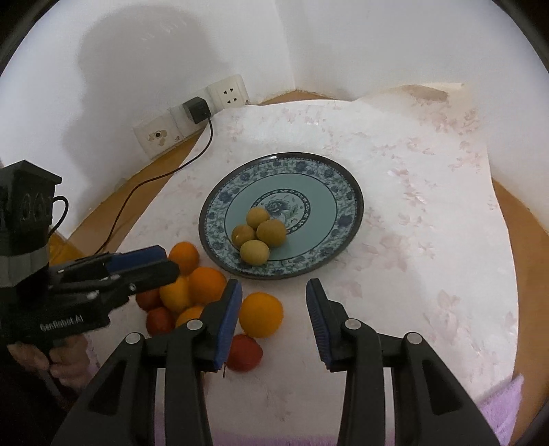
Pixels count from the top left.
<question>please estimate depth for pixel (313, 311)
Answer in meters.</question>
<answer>0.098</answer>
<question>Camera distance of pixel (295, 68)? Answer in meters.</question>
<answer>0.436</answer>
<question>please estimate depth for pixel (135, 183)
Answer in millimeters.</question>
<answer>377</answer>
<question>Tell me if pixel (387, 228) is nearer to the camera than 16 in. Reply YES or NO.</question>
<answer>YES</answer>
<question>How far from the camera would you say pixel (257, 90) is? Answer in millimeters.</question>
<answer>448</answer>
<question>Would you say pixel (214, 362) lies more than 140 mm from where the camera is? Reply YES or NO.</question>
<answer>NO</answer>
